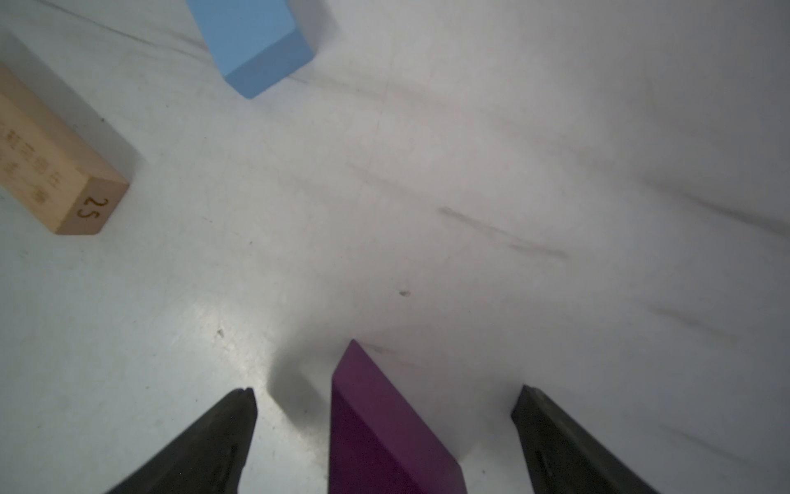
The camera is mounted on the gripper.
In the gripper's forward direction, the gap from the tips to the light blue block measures 1.7 inches.
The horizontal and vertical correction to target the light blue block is 1.7 inches left and 4.0 inches up.
